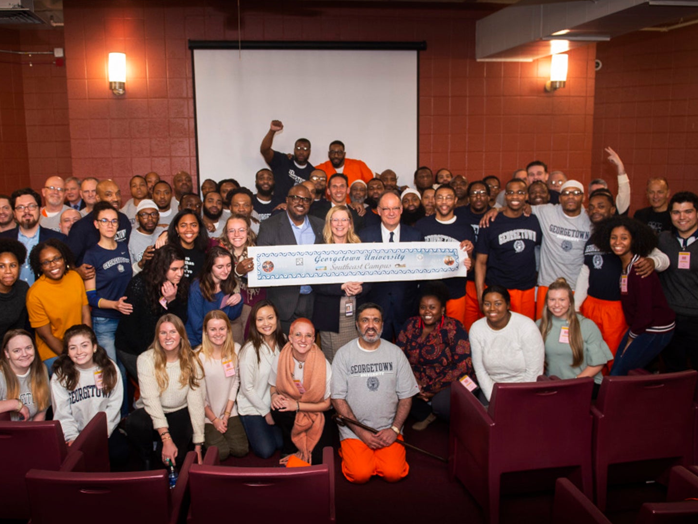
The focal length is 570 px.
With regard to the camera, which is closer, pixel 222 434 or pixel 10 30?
pixel 222 434

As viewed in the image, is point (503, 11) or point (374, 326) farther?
point (503, 11)

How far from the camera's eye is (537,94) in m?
8.59

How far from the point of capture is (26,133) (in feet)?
28.8

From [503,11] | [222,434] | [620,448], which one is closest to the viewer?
[620,448]

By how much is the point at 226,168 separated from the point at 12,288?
4360 millimetres

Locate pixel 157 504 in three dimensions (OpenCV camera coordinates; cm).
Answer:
(-77, 98, 222)

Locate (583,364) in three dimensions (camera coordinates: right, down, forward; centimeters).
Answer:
(162, 71, 410)

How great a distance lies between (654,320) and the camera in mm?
4234

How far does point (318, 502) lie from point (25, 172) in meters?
8.61

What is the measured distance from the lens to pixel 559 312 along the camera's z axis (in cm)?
412

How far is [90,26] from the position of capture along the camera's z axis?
7176mm

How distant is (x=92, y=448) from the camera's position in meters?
2.77

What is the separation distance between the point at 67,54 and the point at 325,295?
534cm

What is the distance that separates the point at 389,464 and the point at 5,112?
8.18m

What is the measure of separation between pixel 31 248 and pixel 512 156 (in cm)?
669

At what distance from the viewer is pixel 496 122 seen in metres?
8.52

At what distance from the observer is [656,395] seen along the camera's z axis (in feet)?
10.6

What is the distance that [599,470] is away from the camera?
3235mm

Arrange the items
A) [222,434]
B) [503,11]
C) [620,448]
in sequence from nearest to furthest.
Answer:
[620,448] < [222,434] < [503,11]

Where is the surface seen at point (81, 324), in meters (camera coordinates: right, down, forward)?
(-1.76, 0.41, 3.58)

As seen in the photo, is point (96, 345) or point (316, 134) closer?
point (96, 345)

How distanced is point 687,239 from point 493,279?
1.44 meters
